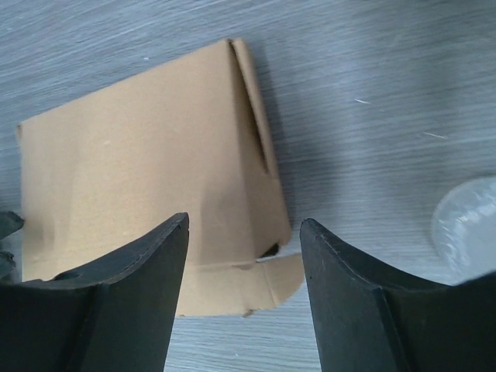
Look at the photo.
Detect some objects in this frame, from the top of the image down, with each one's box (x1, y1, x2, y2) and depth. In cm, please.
1. brown cardboard box: [19, 40, 303, 315], 20.4 cm
2. clear plastic lid: [432, 177, 496, 281], 17.0 cm

